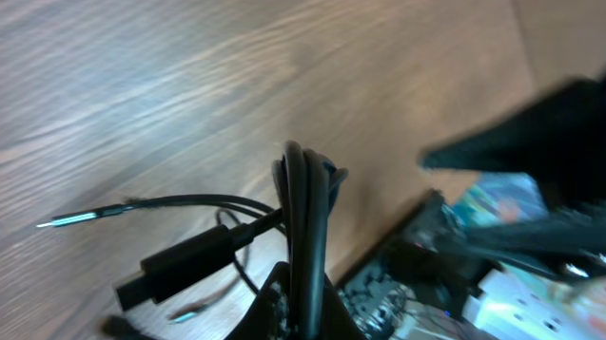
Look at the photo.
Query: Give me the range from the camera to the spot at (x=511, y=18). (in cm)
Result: 64.7
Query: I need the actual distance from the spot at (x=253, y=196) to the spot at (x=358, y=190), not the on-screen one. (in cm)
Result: 16.8
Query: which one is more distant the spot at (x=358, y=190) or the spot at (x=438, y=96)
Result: spot at (x=438, y=96)
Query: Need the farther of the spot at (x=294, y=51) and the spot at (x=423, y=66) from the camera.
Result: spot at (x=423, y=66)
